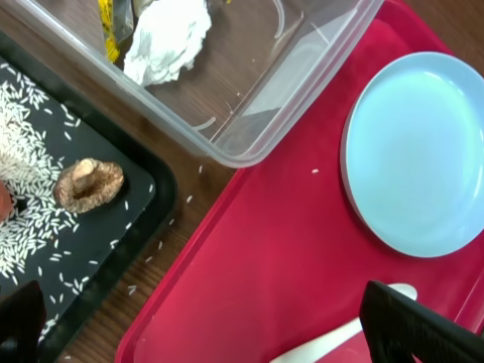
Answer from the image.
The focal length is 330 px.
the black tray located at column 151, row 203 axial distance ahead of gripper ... 148 mm.
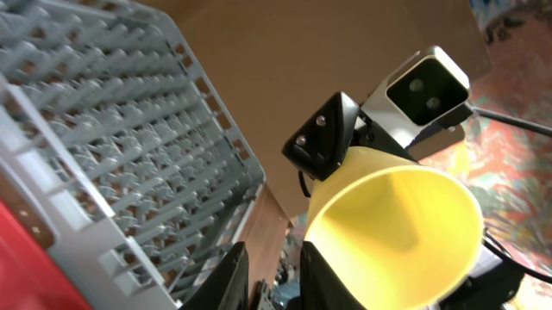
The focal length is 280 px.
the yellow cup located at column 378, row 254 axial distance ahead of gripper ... 28 mm.
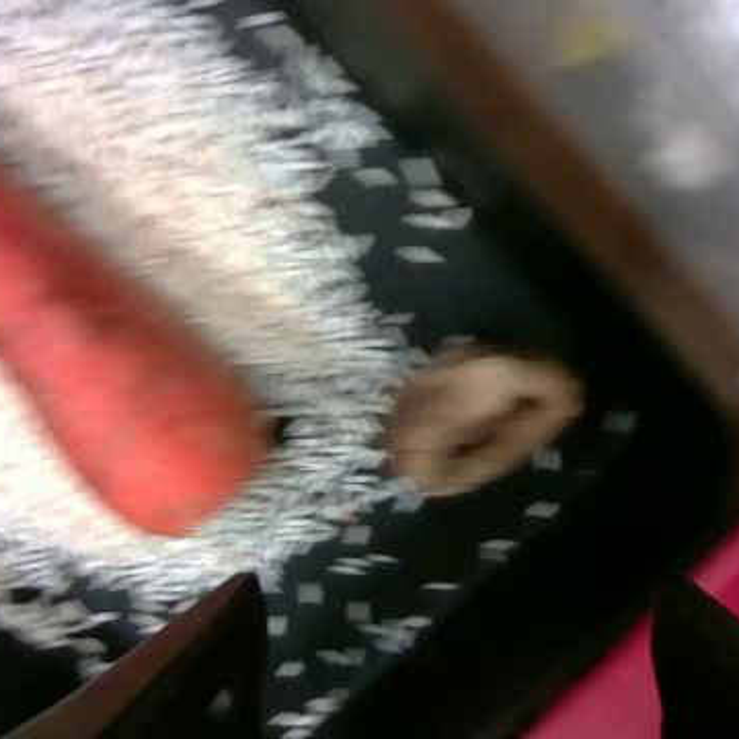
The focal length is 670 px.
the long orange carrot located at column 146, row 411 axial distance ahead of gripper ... 43 mm.
